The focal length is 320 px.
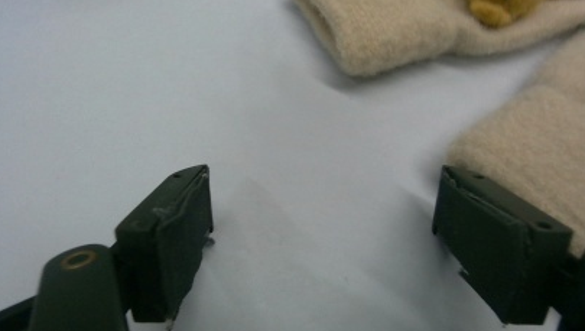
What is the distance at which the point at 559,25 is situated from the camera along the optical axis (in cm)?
13.7

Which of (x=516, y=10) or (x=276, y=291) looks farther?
(x=516, y=10)

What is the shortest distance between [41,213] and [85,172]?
0.74 inches

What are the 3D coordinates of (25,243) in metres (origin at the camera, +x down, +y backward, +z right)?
(0.026, -0.103, -0.088)

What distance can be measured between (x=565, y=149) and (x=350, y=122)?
70mm

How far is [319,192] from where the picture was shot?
11.2cm

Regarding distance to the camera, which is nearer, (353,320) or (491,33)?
(353,320)

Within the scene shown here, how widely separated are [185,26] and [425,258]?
0.15m

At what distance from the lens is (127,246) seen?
0.06 meters

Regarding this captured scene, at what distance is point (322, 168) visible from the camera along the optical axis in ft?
0.38

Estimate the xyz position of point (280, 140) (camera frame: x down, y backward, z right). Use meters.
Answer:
(-0.009, -0.122, -0.004)

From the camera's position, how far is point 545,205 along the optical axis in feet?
0.29

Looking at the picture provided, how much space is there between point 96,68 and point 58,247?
0.08m

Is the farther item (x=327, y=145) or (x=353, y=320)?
(x=327, y=145)

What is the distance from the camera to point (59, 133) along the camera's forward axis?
0.408 ft

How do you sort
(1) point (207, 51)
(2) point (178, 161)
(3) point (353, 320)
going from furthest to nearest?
(1) point (207, 51)
(2) point (178, 161)
(3) point (353, 320)

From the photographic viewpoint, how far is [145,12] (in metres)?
0.16

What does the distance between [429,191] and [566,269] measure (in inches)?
2.13

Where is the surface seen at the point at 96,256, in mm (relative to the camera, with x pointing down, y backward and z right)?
(18, -61, -38)

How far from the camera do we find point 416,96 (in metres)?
0.13

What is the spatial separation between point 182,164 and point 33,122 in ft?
0.22

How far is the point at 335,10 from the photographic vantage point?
129 millimetres

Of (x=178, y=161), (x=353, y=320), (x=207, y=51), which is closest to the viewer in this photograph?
(x=353, y=320)
